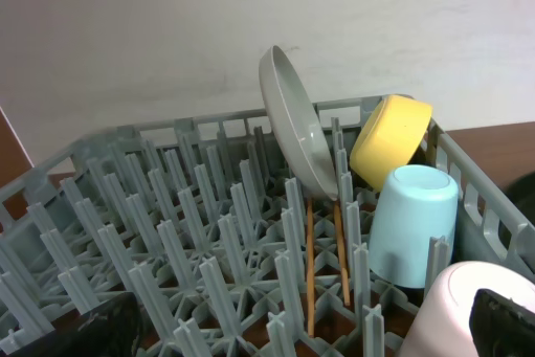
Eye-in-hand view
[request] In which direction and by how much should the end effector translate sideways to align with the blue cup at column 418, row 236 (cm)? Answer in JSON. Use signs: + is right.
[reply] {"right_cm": 8.5}
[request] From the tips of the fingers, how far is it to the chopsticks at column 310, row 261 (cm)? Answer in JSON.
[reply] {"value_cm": 23.0}
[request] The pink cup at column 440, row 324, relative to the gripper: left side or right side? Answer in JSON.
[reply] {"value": "right"}
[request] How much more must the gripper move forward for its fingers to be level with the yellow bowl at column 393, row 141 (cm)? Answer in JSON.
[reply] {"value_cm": 27.0}
